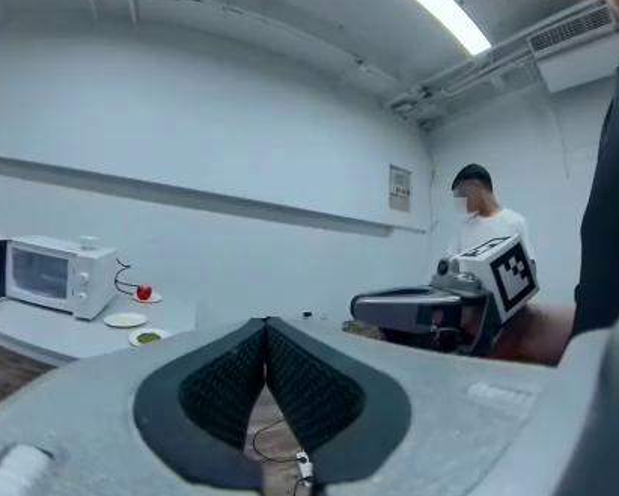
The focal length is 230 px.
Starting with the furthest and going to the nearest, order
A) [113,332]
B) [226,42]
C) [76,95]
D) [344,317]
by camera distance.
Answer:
1. [344,317]
2. [226,42]
3. [76,95]
4. [113,332]

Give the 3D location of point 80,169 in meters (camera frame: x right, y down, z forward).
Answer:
(-1.815, -0.562, 1.191)

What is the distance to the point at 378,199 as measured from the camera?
2756 millimetres

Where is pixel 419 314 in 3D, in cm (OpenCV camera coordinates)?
(10.8, 6.6, 22.1)

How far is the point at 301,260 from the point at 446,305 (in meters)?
2.21

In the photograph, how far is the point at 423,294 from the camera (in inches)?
9.74

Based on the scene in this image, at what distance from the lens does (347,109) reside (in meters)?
2.43

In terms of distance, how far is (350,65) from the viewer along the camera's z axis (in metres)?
2.10

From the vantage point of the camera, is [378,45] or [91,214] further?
[378,45]

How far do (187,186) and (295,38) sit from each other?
185.4 centimetres

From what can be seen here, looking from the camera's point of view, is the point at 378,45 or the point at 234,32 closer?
the point at 234,32

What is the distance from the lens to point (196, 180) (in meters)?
1.69

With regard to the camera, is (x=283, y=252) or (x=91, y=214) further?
(x=283, y=252)

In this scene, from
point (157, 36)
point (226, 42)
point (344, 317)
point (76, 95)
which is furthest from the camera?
point (344, 317)

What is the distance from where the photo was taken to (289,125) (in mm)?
2069

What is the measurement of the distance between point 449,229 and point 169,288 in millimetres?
3495

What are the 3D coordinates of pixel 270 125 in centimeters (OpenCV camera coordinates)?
(-35.3, -117.3, 196.4)

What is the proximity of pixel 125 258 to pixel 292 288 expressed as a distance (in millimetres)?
1624

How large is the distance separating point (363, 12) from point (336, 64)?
0.65 m

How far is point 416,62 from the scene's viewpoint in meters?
2.11

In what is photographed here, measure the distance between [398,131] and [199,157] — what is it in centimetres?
267.7

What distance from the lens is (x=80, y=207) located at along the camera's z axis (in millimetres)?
1320

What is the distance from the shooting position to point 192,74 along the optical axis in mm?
1520
